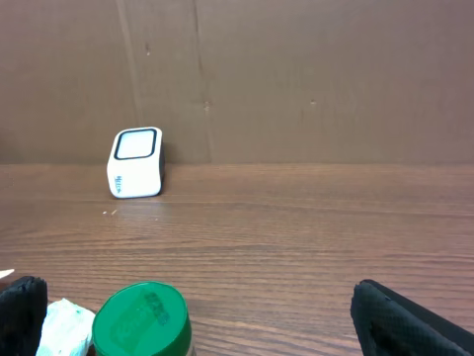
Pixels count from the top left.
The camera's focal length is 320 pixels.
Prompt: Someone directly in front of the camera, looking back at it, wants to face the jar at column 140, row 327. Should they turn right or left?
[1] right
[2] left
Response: 1

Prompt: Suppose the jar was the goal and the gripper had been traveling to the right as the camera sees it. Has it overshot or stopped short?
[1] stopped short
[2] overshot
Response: 2

